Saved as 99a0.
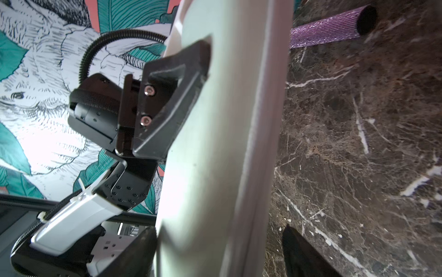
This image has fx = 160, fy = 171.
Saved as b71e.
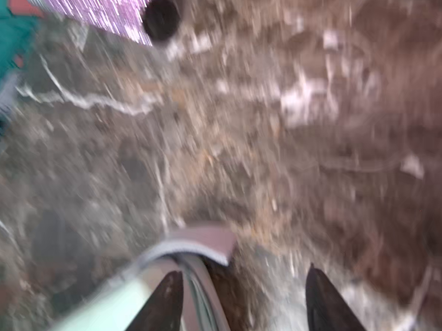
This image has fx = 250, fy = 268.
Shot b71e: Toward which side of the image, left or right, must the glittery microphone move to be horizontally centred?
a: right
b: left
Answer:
a
